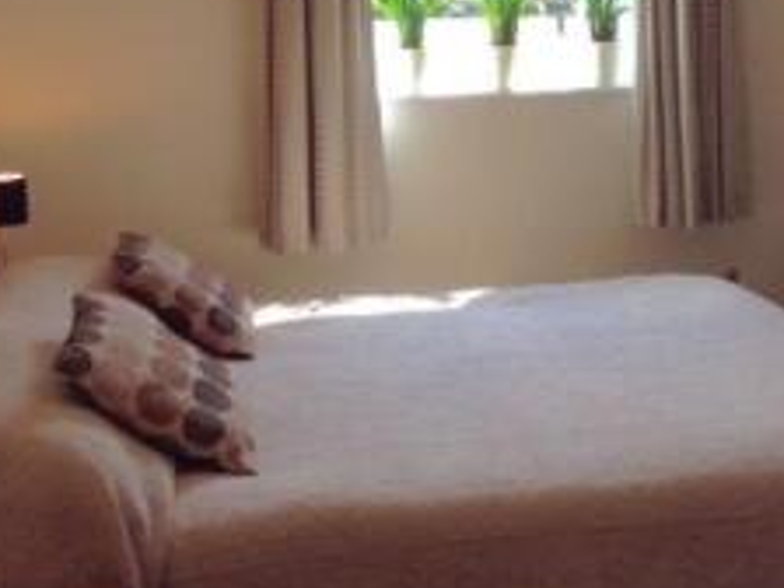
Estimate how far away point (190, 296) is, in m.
3.342
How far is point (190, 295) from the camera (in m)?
3.342
